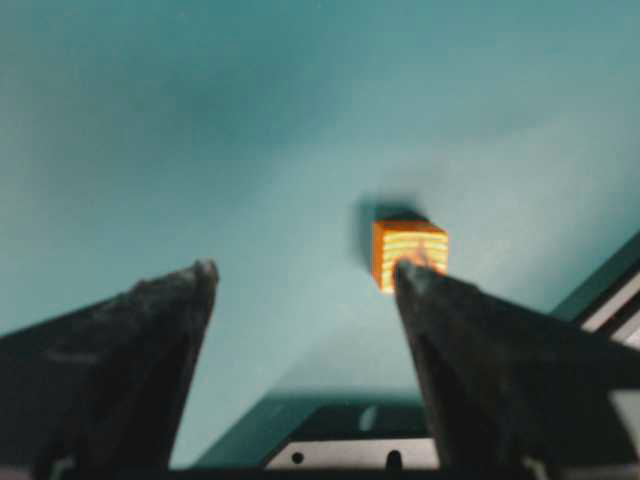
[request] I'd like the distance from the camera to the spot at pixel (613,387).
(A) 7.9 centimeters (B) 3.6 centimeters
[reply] A
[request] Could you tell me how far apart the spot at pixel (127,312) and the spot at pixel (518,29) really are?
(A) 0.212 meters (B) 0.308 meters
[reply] A
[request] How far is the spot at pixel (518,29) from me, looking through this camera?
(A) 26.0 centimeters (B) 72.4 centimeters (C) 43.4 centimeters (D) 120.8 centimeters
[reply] A
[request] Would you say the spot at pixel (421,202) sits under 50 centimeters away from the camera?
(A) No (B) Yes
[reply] B
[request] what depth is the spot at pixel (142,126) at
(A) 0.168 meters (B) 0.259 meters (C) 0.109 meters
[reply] B
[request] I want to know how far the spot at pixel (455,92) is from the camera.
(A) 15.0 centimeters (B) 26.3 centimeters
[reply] B
